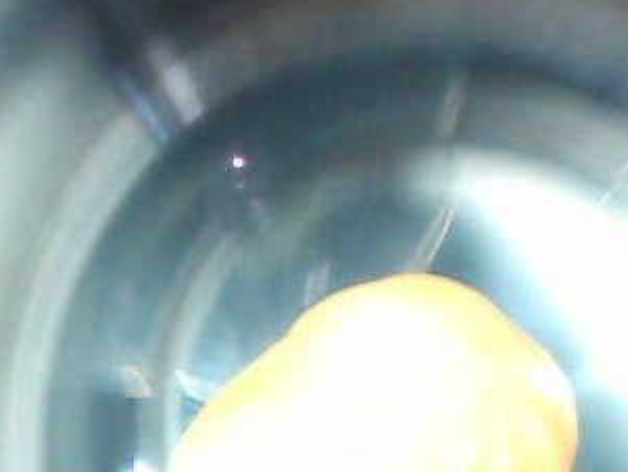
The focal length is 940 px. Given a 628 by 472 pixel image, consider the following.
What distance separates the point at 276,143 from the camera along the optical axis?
23.7 centimetres

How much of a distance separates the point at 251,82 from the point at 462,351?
5.57 inches

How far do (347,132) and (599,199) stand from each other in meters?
0.06

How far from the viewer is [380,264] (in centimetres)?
24.1

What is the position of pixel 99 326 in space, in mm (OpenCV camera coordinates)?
(-52, 22, 230)

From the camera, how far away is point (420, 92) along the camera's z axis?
0.754 ft

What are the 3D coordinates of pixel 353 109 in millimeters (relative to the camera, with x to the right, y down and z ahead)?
(10, -31, 234)

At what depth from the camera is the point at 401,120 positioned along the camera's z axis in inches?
9.23

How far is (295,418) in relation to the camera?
0.309ft

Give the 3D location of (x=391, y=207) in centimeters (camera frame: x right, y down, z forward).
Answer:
(2.0, -0.7, 24.2)

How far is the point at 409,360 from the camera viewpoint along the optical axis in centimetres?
9.7

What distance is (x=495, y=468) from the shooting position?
91 mm

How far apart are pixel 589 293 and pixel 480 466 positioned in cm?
14.9

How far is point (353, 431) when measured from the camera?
0.302ft

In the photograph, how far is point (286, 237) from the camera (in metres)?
0.24
